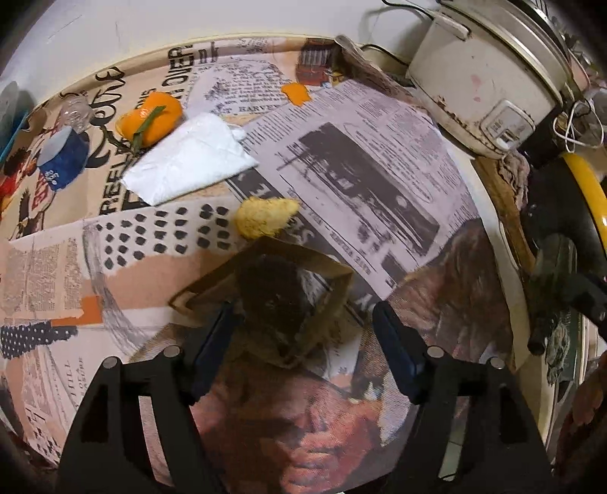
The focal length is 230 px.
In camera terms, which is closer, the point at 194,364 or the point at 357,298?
the point at 194,364

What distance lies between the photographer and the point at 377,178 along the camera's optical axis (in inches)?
8.72

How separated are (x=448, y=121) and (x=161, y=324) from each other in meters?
0.417

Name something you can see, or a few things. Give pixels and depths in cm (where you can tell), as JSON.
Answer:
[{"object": "folded white napkin", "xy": [189, 160], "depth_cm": 16.9}, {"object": "green leaf", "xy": [151, 117], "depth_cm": 15.5}, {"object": "brown paper bag", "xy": [265, 288], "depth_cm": 16.3}, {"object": "blue cup", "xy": [63, 160]}, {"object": "small orange peel scrap", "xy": [296, 93], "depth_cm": 25.4}]

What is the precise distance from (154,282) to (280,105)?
0.228 m

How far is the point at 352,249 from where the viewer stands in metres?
0.186

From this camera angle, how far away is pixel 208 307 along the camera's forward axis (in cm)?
14.9

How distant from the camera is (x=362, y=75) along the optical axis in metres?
0.304

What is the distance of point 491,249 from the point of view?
0.226 m

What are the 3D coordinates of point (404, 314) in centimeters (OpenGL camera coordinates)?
(8.2, -5.7, -17.4)

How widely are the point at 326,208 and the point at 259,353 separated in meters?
0.126

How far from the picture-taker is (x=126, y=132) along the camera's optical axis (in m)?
0.155

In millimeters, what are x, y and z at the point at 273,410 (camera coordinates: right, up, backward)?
(-21, -114, -131)

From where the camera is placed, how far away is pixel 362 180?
21.6 cm

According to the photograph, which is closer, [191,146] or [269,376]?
[269,376]

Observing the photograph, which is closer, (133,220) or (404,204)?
(133,220)

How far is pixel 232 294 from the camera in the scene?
15.6 centimetres

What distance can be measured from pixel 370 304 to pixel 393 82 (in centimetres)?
31.8
